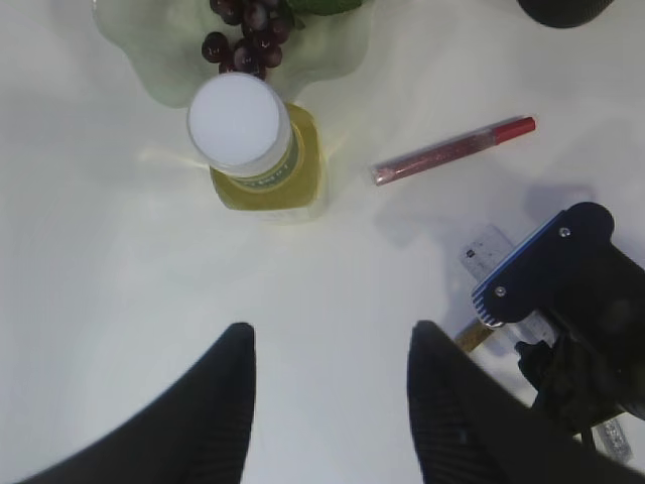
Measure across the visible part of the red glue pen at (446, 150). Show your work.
Actual span ≈ 13.3 cm
Edges: (372, 177), (534, 120)
Span in pixels = √((534 - 372)² + (177 - 120)²) = 172 px
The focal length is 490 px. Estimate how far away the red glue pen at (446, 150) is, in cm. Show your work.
Distance = focal length · actual span / span in pixels = 490 · 13.3 / 172 = 37.9 cm
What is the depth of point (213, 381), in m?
0.089
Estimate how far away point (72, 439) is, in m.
0.394
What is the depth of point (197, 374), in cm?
9.2
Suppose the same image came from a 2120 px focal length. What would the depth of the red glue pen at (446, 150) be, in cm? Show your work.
Distance = focal length · actual span / span in pixels = 2120 · 13.3 / 172 = 163.9 cm
